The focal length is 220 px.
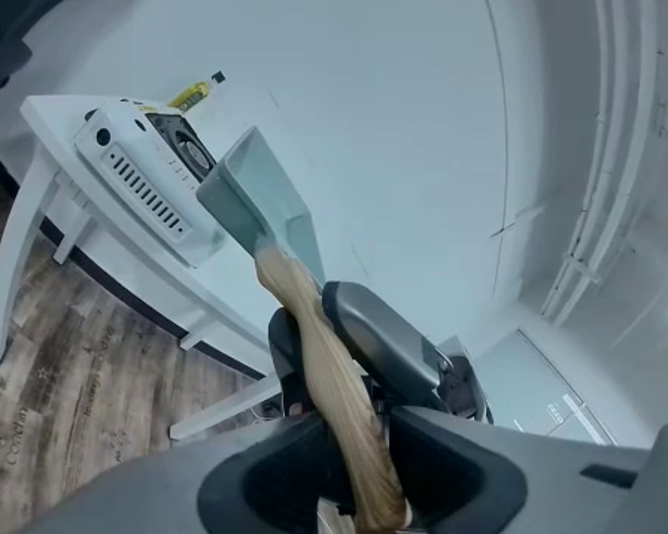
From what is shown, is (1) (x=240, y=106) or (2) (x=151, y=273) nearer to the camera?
(1) (x=240, y=106)

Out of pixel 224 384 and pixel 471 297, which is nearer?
pixel 224 384

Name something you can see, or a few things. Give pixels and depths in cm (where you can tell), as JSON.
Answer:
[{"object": "small yellow bottle", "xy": [196, 90]}, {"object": "pan", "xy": [257, 197]}, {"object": "handle", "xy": [330, 385], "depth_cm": 9.0}]

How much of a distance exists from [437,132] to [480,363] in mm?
2340

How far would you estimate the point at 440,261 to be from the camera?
57.76 inches

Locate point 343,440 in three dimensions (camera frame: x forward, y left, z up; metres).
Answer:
(0.080, -0.003, -0.075)

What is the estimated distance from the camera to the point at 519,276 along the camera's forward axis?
1994 mm

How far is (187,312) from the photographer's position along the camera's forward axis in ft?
3.56

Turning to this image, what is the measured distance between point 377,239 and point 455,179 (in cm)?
56.2

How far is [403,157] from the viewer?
3.318 feet

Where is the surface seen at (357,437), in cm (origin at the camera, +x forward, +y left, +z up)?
(7.9, -0.9, -7.3)

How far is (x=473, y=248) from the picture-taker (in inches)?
59.16

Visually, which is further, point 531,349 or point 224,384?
point 531,349

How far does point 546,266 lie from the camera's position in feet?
6.90

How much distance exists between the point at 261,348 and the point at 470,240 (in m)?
1.52

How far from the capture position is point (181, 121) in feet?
1.45

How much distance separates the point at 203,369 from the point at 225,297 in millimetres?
1096

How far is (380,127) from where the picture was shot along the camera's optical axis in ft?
2.99
